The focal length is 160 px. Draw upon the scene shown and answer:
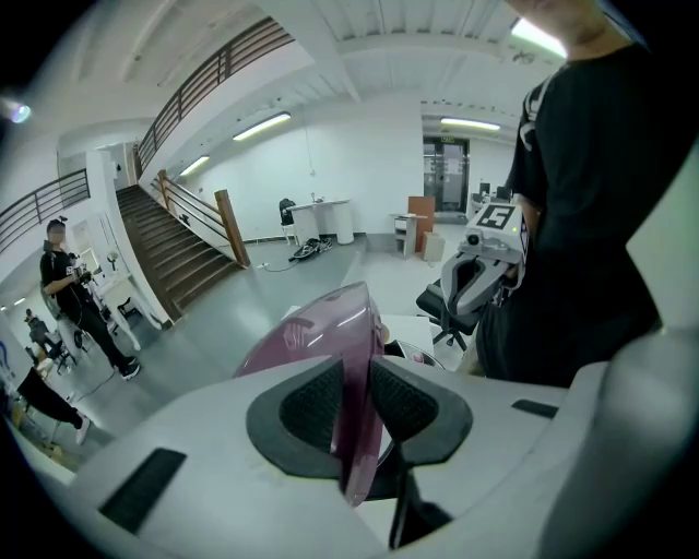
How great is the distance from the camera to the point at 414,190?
2529mm

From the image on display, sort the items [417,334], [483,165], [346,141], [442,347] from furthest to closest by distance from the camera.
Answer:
[483,165] → [346,141] → [442,347] → [417,334]

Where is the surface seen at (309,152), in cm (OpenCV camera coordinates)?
(-78.4, -224.9, 248.5)

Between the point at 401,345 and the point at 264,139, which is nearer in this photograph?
the point at 401,345

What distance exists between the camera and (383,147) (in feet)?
7.435

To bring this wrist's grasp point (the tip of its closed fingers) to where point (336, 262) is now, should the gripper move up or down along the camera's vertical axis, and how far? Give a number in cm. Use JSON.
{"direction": "up", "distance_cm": 25.9}

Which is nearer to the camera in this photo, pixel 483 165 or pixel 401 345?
pixel 401 345

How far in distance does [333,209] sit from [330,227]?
621 millimetres

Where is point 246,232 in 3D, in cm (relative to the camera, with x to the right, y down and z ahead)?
(-266.2, -113.1, 360.0)

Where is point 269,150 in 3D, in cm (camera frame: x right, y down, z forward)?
(-164.3, -249.3, 253.4)

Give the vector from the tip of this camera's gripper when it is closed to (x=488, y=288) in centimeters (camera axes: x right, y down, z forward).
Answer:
(16.7, -3.9, 6.8)

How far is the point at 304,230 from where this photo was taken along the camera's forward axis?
9.224ft

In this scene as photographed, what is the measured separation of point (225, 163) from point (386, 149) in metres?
3.533

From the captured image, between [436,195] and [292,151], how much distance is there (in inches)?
163.94

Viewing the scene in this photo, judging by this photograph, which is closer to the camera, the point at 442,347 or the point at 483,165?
the point at 442,347

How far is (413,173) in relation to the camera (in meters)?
2.388

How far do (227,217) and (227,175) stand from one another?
1.964 m

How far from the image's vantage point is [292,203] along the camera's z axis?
9.411 feet

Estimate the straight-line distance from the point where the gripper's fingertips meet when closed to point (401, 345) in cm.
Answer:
18.6

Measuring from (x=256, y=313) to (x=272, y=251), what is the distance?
1.786m

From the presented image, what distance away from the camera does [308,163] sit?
2592 millimetres

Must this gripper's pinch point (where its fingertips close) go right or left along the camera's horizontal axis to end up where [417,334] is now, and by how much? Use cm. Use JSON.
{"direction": "right", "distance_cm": 21.8}

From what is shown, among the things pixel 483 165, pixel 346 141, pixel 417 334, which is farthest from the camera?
pixel 483 165

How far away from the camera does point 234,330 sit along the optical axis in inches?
51.17

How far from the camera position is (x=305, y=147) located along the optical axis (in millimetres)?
2451

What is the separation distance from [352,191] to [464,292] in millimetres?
2988

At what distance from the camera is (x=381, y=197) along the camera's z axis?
106.21 inches
